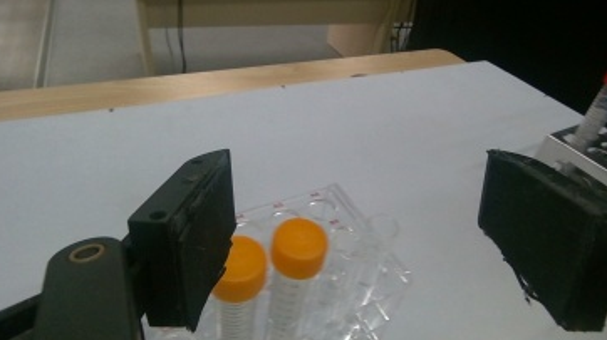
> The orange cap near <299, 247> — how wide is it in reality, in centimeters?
I'd put it at 1.9 centimeters.
